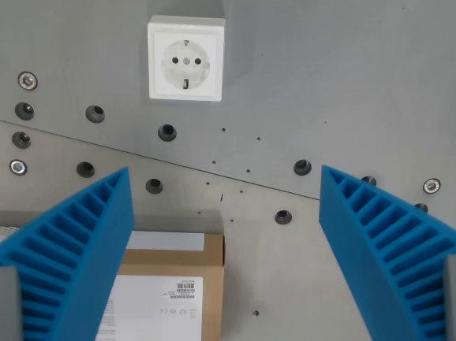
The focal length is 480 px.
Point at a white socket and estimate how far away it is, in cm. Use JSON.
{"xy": [185, 45], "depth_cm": 38.5}
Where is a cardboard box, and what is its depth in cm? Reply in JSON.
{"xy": [175, 270], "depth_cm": 46.1}
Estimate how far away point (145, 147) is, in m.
0.474
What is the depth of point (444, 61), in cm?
43.6
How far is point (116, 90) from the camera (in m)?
0.449
